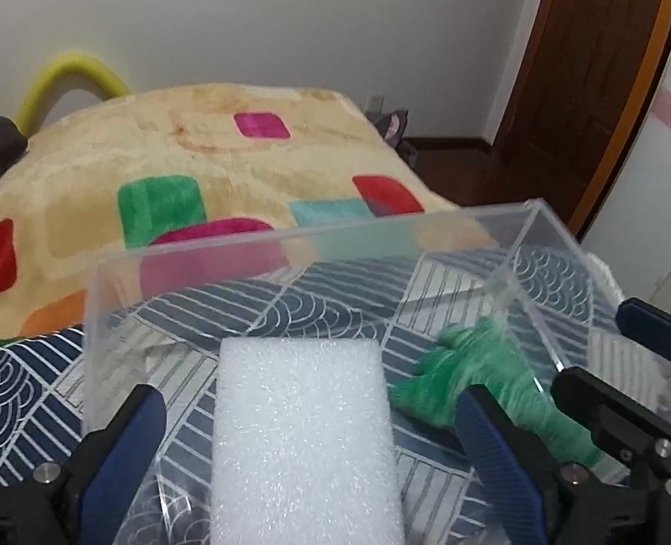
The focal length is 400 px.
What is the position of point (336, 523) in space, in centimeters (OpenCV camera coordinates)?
(0.2, 9.9, 13.7)

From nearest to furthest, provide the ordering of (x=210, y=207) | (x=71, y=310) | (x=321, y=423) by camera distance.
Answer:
(x=321, y=423)
(x=71, y=310)
(x=210, y=207)

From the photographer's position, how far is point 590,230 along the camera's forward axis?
46.79 inches

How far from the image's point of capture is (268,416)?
0.538ft

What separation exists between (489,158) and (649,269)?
138.5 cm

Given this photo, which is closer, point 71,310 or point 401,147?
point 71,310

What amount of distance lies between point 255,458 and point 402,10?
1.77m

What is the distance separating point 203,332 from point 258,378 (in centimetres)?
6.1

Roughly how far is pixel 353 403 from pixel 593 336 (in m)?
0.18

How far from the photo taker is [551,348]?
0.23m

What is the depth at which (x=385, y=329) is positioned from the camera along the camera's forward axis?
0.788 ft

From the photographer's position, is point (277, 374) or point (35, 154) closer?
point (277, 374)

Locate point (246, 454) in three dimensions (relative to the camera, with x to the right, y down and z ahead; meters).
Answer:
(-0.036, 0.075, 0.151)

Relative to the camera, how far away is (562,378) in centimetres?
11.9

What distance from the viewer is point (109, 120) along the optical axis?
0.53m

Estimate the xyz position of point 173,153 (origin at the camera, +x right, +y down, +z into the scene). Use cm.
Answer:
(-22.1, -16.6, 50.9)

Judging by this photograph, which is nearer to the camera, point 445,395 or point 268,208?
point 445,395

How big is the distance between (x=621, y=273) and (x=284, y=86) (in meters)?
1.40

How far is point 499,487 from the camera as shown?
3.15 inches

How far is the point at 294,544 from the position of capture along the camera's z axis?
0.13m

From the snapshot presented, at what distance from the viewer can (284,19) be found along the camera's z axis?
1260 mm

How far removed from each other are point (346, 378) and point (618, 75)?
1990mm

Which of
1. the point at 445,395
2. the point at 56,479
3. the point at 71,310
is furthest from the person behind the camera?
the point at 71,310
